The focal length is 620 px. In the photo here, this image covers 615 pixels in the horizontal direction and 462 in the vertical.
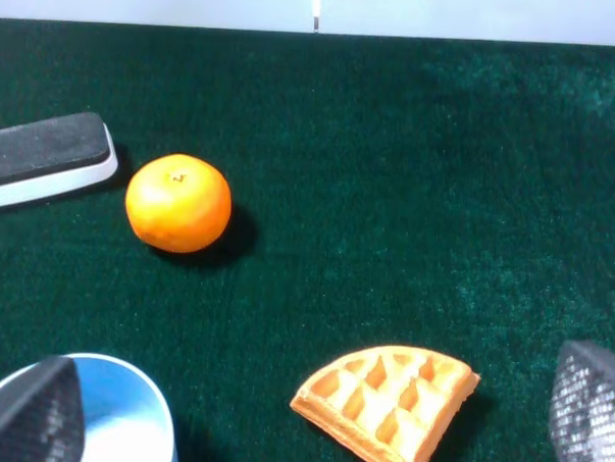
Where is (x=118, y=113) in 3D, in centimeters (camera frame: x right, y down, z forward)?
(-17.1, -10.6, 56.6)

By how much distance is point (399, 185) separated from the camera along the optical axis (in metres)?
0.52

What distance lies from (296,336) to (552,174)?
0.27m

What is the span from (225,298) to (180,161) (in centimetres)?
10.5

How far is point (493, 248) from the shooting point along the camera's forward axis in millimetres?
478

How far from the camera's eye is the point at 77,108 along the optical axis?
57.0 cm

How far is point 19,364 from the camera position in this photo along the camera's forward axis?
406 millimetres

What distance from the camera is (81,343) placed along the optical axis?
417 mm

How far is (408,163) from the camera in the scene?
1.755ft

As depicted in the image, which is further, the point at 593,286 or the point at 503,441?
the point at 593,286

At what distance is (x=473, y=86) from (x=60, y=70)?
0.40m

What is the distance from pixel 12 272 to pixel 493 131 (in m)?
0.41

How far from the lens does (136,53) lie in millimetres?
625

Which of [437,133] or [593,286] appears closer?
[593,286]

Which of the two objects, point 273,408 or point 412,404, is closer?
point 412,404

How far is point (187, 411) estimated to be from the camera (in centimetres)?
38.8

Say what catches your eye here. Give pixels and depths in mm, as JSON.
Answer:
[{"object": "waffle wedge", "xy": [390, 405], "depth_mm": 361}]

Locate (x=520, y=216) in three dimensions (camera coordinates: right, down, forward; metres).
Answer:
(0.170, -0.011, 0.499)
